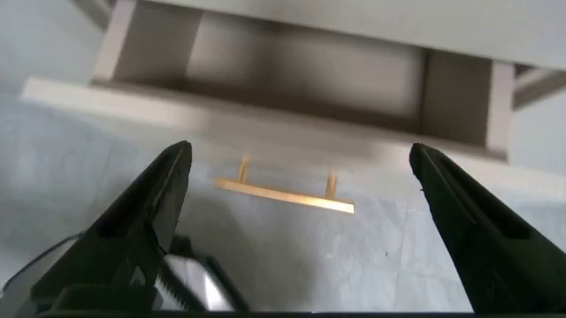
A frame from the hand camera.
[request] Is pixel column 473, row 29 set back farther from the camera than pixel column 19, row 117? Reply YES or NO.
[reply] NO.
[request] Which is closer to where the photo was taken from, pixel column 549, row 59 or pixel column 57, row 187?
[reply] Pixel column 549, row 59.
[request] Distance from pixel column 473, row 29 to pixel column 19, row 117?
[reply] Approximately 100.3 centimeters.
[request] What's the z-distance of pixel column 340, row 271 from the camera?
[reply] Approximately 65.3 centimeters.
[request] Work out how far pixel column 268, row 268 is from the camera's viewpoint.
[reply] Approximately 66.9 centimeters.
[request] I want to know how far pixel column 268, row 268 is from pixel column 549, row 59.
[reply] Approximately 61.3 centimeters.
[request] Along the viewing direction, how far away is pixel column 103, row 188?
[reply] Approximately 71.4 centimeters.
